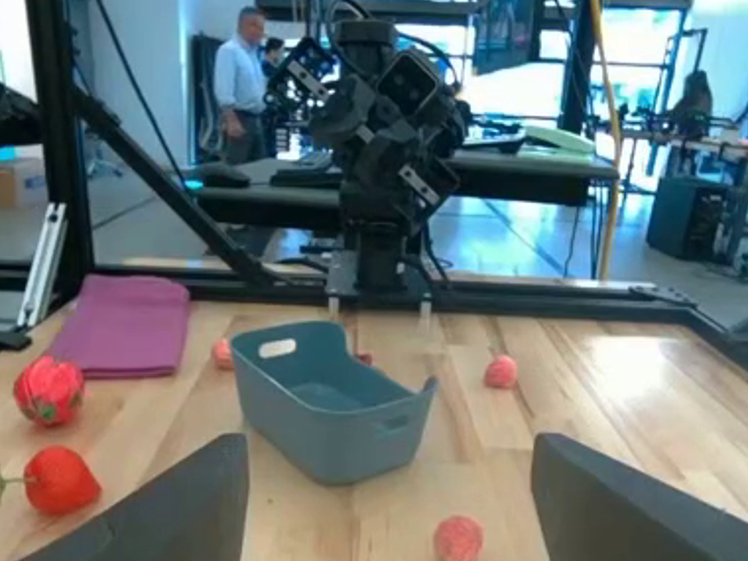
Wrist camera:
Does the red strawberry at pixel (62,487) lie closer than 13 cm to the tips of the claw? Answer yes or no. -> no
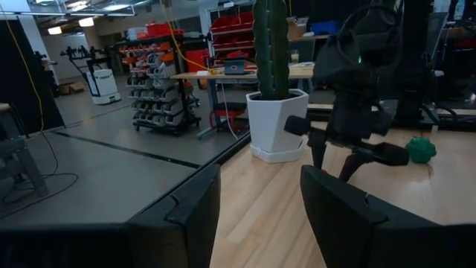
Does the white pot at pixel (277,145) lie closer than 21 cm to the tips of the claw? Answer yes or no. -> no
